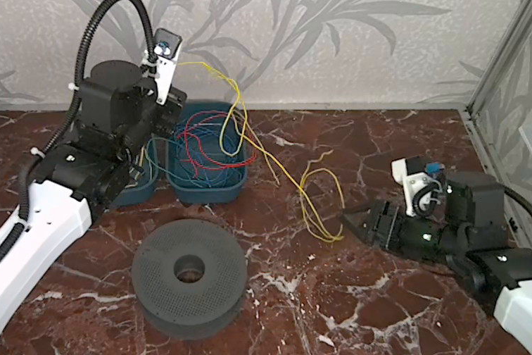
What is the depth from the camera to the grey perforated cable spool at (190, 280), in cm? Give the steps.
Edges: (134, 280), (245, 280)
Physical size ≈ 19.1 cm
Size in the image = 245 − 134 = 111 px
Focal length ≈ 520 px
Depth = focal length × physical size ÷ size in the image = 520 × 19.1 ÷ 111 = 89.5 cm
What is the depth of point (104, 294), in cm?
93.9
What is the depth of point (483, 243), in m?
0.631
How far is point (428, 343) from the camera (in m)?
0.884
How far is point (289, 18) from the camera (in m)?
1.102
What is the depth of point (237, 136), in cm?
90.8
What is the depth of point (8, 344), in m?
0.881
